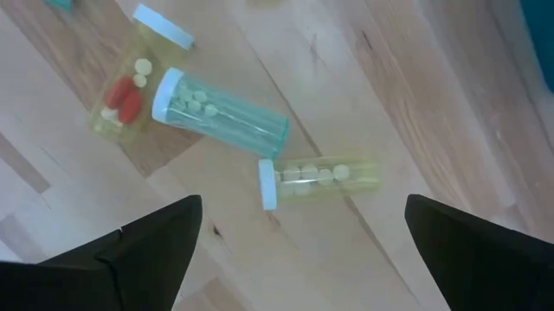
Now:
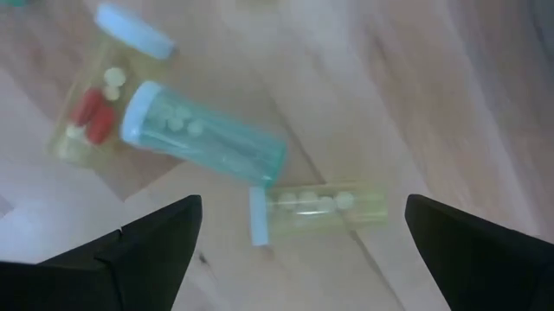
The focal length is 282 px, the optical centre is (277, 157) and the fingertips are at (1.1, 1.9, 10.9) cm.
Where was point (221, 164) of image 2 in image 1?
[234, 139]
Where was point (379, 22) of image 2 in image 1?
[364, 19]
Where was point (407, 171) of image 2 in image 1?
[394, 144]
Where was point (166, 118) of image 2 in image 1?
[187, 101]
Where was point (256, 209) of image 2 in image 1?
[265, 179]
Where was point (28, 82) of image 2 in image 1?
[70, 74]
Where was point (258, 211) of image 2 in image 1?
[267, 180]
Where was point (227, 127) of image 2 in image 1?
[238, 107]
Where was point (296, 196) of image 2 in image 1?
[299, 169]
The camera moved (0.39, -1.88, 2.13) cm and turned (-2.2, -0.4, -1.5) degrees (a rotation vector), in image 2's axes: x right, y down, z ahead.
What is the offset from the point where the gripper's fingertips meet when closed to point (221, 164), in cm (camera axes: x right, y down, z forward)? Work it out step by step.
Same point in image 1: (234, 139)
Lens distortion: small
With the camera's turn undone = (234, 139) rotated by (2.2, 0.4, 1.5) degrees = (237, 127)
Disparity in y = 127 - 164 = -37 px
Pixels from centre = 127 - 157 = -30 px
Depth = (focal length * move down - pixels from centre * move ahead) / disparity = (282 * (-1.88) - (-30) * 2.13) / (-37) = (-530.16 - (-63.9)) / (-37) = -466.26 / (-37) = 12.6 cm
Right of the camera = (x - centre x) * depth / focal length = (221 - 277) * 12.6 / 282 = -2.5 cm
Down from the camera = (y - centre y) * depth / focal length = (164 - 157) * 12.6 / 282 = 0.3 cm
Offset = (right, down, depth) - fingertips = (-2.5, 0.3, 12.6) - (1.1, 1.9, 10.9) = (-3.6, -1.6, 1.7) cm
Between the fingers? no
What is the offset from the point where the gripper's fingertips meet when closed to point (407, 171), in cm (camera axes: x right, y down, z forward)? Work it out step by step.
Same point in image 1: (394, 144)
Lens distortion: small
With the camera's turn undone = (394, 144) rotated by (2.2, 0.4, 1.5) degrees = (397, 136)
Disparity in y = 136 - 171 = -35 px
Pixels from centre = 136 - 157 = -21 px
Depth = (focal length * move down - pixels from centre * move ahead) / disparity = (282 * (-1.88) - (-21) * 2.13) / (-35) = (-530.16 - (-44.73)) / (-35) = -485.43 / (-35) = 13.9 cm
Right of the camera = (x - centre x) * depth / focal length = (407 - 277) * 13.9 / 282 = 6.4 cm
Down from the camera = (y - centre y) * depth / focal length = (171 - 157) * 13.9 / 282 = 0.7 cm
Offset = (right, down, depth) - fingertips = (6.4, 0.7, 13.9) - (1.1, 1.9, 10.9) = (5.3, -1.2, 3.0) cm
Between the fingers? no
